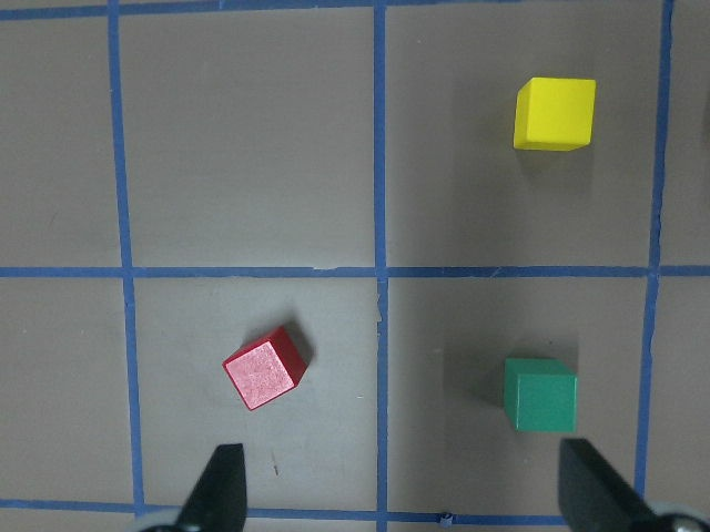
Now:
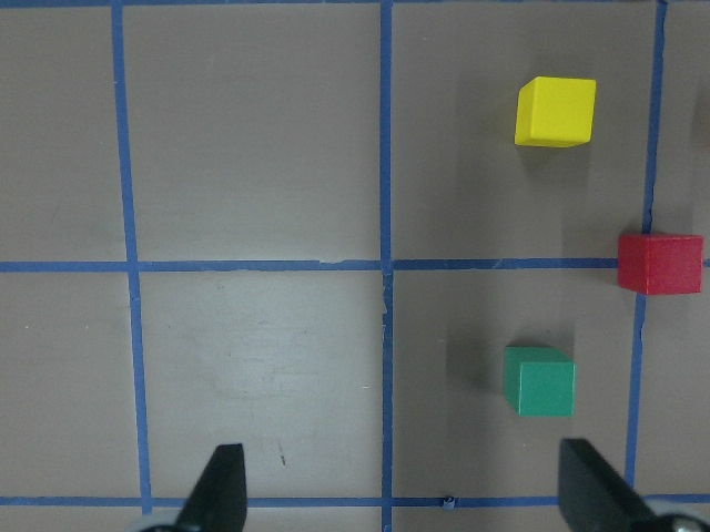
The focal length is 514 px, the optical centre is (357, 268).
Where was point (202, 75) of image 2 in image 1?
[196, 81]
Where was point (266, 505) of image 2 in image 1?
[258, 516]
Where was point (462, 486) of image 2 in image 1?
[459, 502]
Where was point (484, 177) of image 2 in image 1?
[481, 182]
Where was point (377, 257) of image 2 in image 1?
[372, 264]
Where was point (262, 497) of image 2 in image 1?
[254, 507]
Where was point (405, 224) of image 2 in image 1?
[400, 230]
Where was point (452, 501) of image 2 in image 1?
[449, 518]
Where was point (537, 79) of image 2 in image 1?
[534, 79]
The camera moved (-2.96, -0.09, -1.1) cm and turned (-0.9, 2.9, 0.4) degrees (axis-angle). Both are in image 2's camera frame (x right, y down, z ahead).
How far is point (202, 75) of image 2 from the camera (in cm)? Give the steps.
Same point in image 1: (196, 81)
Lens distortion: small
With the camera's turn undone = (196, 81) rotated by (0.9, -2.9, -0.4) degrees = (165, 70)
Shift in x = 165 − 202 = -37 px
Pixels from centre = 165 − 357 = -192 px
Depth = (focal length × move right − pixels from centre × move ahead) ÷ shift = (514 × (-2.96) − (-192) × (-1.1)) ÷ (-37) = (-1521.44 − 211.2) ÷ (-37) = -1732.64 ÷ (-37) = 46.8 cm
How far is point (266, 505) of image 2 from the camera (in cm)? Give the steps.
Same point in image 1: (258, 516)
Lens distortion: small
With the camera's turn undone = (258, 516) rotated by (0.9, -2.9, -0.4) degrees = (233, 510)
Shift in x = 233 − 266 = -33 px
Pixels from centre = 233 − 357 = -124 px
Depth = (focal length × move right − pixels from centre × move ahead) ÷ shift = (514 × (-2.96) − (-124) × (-1.1)) ÷ (-33) = (-1521.44 − 136.4) ÷ (-33) = -1657.84 ÷ (-33) = 50.2 cm
